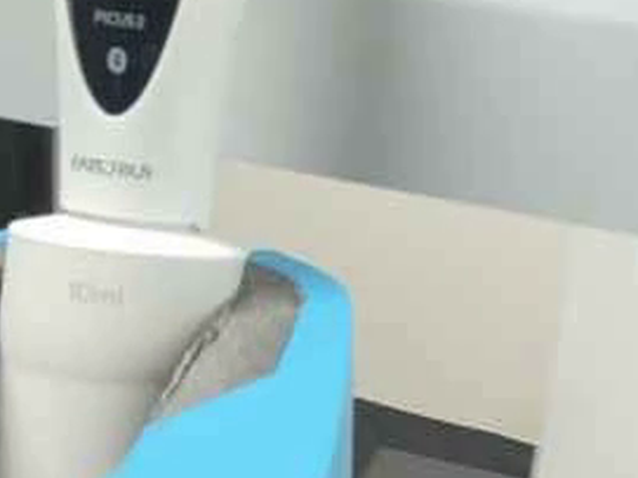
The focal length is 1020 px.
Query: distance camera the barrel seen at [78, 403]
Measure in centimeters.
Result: 11.8 cm
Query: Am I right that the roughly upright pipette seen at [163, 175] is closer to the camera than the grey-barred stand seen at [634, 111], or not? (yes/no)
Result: Yes
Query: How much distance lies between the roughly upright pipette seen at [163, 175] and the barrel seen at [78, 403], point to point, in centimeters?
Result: 2.7 cm
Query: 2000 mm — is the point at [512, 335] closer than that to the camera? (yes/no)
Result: Yes
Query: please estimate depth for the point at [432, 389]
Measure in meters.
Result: 1.072 m
